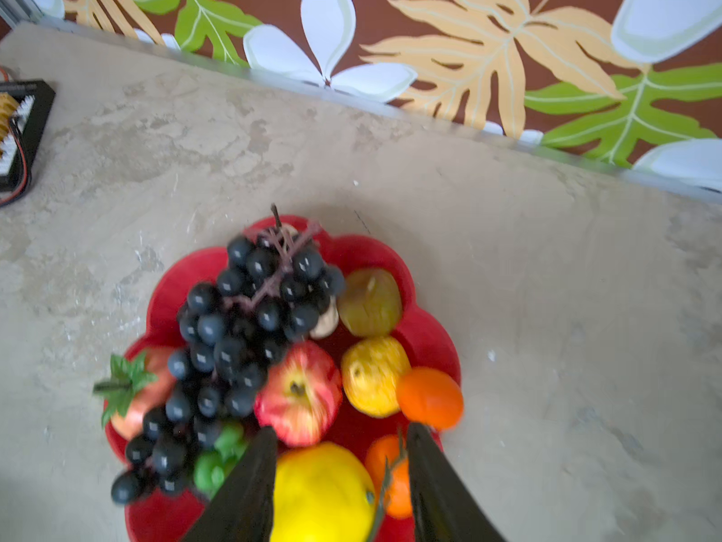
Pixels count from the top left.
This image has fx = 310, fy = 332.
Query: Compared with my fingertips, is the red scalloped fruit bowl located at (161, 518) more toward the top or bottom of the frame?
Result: Bottom.
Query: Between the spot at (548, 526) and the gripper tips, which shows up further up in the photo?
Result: The gripper tips.
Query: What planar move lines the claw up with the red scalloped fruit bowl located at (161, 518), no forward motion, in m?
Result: Left by 0.120 m, down by 0.147 m.
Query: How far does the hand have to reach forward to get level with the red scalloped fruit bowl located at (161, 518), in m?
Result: About 0.053 m.
